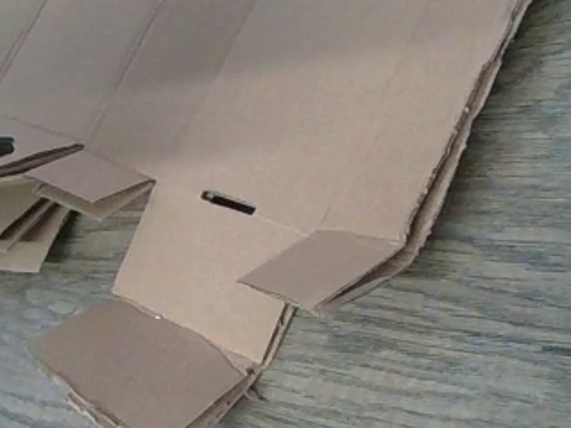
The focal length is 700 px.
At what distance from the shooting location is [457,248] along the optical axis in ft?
0.78

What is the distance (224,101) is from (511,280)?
0.15m

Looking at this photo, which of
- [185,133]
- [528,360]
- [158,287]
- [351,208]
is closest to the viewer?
[528,360]

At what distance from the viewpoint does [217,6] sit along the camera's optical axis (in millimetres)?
339

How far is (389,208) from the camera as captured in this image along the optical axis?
0.24 meters

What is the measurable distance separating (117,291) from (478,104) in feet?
0.56

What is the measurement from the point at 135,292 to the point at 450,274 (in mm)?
138

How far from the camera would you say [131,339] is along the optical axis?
274 millimetres

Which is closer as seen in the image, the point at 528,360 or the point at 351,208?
the point at 528,360

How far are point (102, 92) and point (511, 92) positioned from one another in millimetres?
196

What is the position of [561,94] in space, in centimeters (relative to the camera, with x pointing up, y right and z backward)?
(3.8, 8.9, -23.9)

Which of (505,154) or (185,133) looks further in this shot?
(185,133)

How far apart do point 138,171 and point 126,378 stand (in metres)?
0.11

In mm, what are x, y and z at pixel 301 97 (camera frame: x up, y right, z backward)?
(47, 6, -294)

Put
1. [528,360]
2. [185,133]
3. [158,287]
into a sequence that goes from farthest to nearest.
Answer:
[185,133]
[158,287]
[528,360]

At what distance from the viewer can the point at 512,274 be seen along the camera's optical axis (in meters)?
0.22

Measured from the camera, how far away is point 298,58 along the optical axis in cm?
30.4

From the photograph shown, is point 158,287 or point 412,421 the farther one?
point 158,287

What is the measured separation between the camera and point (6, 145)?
0.839 ft

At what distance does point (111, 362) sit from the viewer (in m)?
0.26

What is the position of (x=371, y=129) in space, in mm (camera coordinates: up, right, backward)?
(31, 32, -269)

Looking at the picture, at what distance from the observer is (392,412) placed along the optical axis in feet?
0.73

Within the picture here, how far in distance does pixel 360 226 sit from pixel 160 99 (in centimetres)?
13.4
